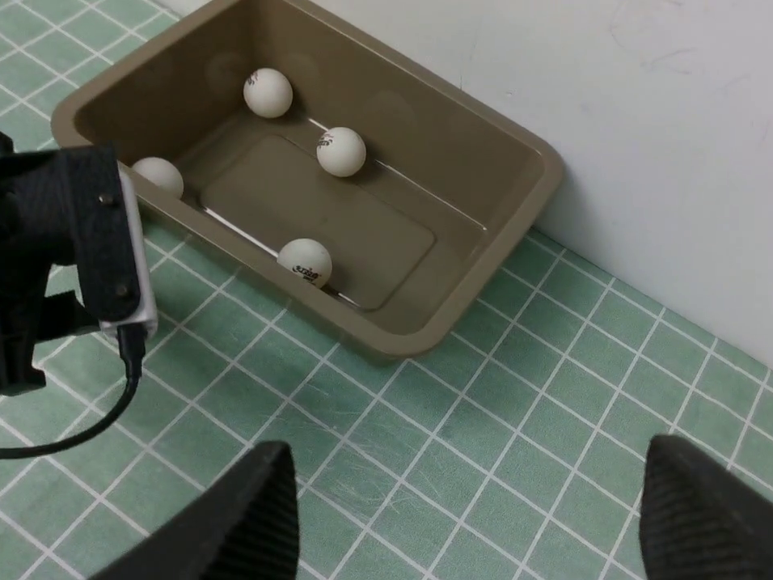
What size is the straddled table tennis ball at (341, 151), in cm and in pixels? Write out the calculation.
True size: about 4.0 cm
Opposite edges: (341, 127), (341, 176)
Apparent size = 176 - 127 = 49 px
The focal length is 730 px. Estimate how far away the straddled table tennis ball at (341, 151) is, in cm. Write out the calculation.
Depth = focal length * true size / apparent size = 730 * 4.0 / 49 = 59.6 cm
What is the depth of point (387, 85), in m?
0.586
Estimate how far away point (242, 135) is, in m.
0.623
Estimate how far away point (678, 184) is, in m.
0.531
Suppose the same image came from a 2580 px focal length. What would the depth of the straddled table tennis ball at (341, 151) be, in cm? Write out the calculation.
Depth = focal length * true size / apparent size = 2580 * 4.0 / 49 = 210.6 cm
